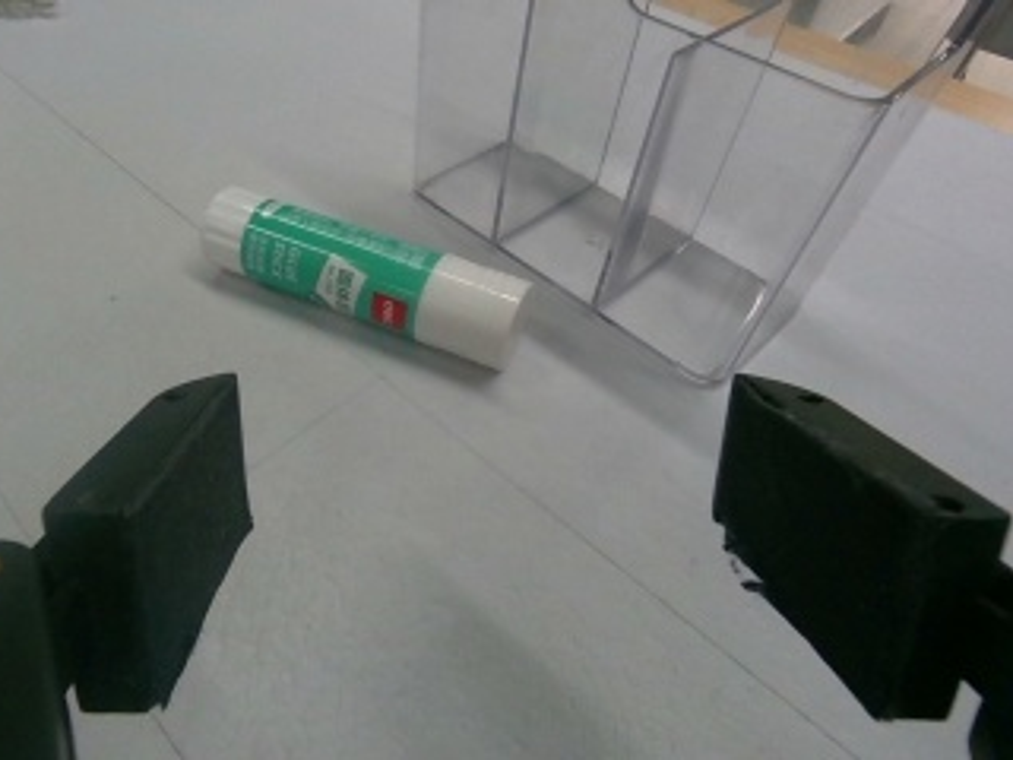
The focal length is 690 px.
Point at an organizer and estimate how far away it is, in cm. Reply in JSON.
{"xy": [660, 137], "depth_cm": 16.7}
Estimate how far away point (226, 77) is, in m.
0.302
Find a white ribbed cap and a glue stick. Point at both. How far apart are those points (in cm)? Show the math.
White ribbed cap: at (235, 201), depth ≈ 20.1 cm
Glue stick: at (409, 289), depth ≈ 18.5 cm
Offset in the image plane ≈ 5.8 cm
Depth offset = 20.1 - 18.5 = 1.6 cm
Straight-line distance = √(offset in the image plane² + depth offset²) = √(5.8² + 1.6²) = 6.0 cm
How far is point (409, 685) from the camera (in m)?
0.140
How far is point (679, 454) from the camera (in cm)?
18.1
